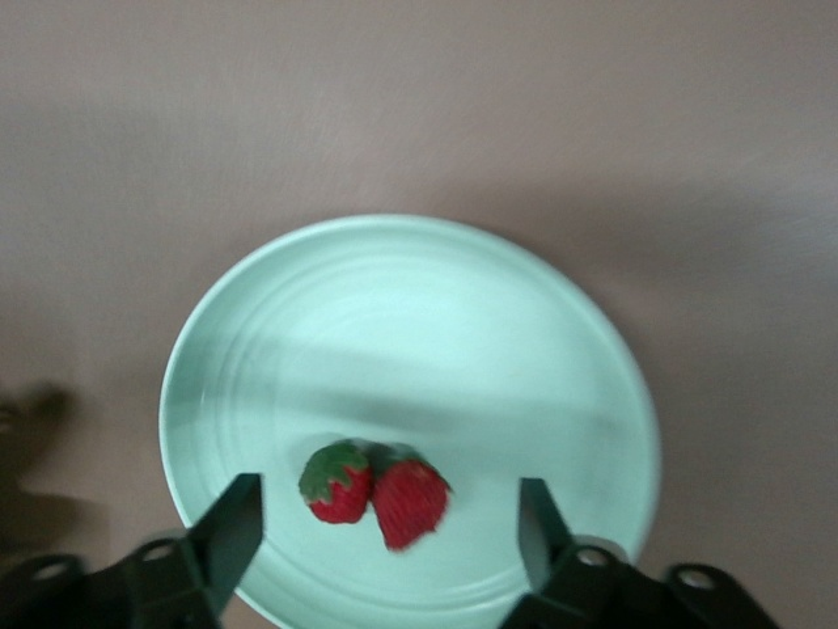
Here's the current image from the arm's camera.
**Question:** Checking: how far is the plate @ (393, 275) from my camera right now (m)?
**Answer:** 0.201 m

**Question:** Check the wrist cam and decide if the hand goes up or down to aim at the plate @ (393, 275).
**Answer:** up

